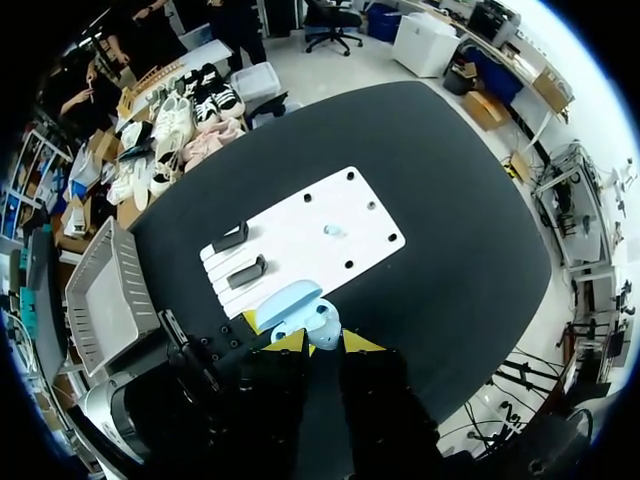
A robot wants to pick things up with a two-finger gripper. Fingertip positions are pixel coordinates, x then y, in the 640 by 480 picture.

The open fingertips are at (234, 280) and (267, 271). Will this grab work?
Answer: No

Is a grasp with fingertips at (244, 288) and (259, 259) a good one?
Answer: No

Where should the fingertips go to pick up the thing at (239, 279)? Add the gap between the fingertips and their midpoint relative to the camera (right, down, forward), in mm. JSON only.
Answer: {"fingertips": [[245, 262], [258, 287]], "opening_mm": 41, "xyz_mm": [-106, 35, 295]}

